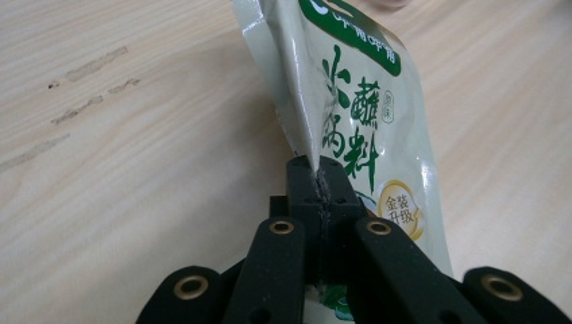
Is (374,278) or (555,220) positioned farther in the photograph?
(555,220)

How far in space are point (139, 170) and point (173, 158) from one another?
1.9cm

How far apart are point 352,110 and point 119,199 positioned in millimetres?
126

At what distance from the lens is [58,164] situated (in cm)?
15.6

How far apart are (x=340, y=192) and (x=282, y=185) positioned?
0.08 meters

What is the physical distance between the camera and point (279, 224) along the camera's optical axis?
0.07 m

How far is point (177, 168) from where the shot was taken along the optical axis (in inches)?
6.35

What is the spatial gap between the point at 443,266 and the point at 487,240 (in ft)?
0.12

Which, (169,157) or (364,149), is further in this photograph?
(169,157)

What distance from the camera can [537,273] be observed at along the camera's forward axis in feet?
0.54

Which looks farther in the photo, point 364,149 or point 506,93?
point 506,93

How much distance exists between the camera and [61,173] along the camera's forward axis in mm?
154

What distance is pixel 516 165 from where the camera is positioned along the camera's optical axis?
189mm

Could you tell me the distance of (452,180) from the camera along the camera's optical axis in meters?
0.18

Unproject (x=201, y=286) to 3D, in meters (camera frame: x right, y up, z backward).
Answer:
(-0.017, -0.024, -0.057)

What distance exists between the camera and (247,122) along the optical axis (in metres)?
0.18

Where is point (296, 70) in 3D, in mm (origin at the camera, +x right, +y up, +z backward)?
(3, 30, -96)
